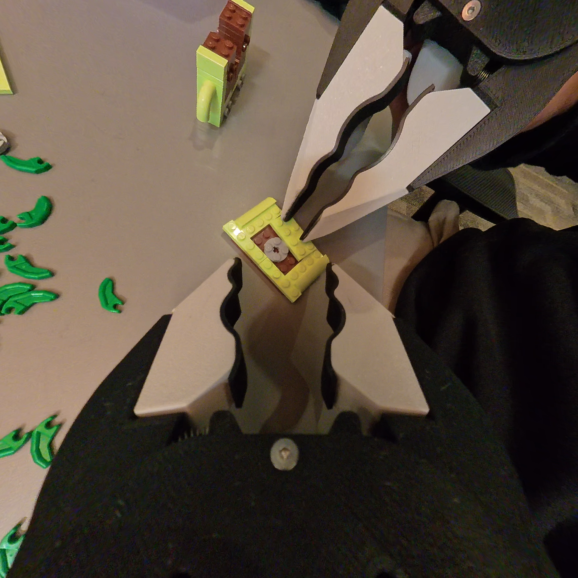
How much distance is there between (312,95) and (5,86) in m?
0.204

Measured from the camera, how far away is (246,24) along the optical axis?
15.6 centimetres

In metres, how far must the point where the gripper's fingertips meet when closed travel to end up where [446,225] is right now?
0.223

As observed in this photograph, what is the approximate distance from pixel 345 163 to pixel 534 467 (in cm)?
22.4

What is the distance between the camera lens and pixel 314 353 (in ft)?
0.505

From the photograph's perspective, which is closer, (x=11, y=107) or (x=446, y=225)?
(x=11, y=107)

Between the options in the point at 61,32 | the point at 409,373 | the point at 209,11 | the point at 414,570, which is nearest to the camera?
the point at 414,570

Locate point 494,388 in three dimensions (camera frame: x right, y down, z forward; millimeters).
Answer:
(116, 56, 137)

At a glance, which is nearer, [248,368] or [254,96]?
[248,368]

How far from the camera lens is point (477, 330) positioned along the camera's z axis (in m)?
0.154

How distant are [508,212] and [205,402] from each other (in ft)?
1.390

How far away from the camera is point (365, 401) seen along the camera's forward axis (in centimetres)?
6.5

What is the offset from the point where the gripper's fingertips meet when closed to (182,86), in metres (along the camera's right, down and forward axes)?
(-0.076, -0.130, 0.021)

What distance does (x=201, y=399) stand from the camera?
2.52 inches

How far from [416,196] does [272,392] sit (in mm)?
1230

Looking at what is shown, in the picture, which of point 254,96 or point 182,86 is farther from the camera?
point 254,96

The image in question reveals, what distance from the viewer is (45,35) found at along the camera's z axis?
15.0cm

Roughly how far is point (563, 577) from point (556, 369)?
3.34 inches

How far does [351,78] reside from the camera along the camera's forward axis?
4.50 inches

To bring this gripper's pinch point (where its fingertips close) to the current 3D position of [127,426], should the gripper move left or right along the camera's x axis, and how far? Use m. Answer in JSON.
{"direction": "left", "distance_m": 0.039}

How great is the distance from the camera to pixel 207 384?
2.67 inches

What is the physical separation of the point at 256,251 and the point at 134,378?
0.325 ft

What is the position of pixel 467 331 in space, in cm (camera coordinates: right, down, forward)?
(11.6, 2.8, 15.7)

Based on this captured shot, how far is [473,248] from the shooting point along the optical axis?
0.187 meters

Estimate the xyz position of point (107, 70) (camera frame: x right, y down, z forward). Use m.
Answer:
(-0.118, -0.142, 0.158)

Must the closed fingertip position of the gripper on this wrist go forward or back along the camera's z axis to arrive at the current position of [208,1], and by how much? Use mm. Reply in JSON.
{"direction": "forward", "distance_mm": 50}

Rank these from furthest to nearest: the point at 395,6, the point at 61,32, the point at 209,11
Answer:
the point at 209,11, the point at 61,32, the point at 395,6
